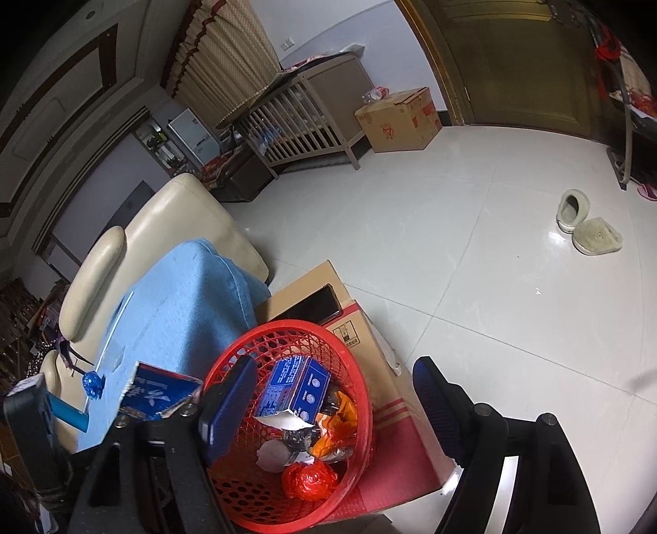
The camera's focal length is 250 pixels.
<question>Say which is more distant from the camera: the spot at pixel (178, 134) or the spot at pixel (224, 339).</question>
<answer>The spot at pixel (178, 134)</answer>
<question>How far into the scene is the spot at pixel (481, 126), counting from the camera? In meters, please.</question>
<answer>1.36 m</answer>
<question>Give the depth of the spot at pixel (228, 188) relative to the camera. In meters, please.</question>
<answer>2.58 m</answer>
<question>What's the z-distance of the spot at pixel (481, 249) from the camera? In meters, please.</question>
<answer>0.86 m</answer>
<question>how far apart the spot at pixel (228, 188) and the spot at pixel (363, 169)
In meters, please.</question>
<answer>1.69 m</answer>
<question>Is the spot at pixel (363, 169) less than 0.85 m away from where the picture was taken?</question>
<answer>Nope</answer>
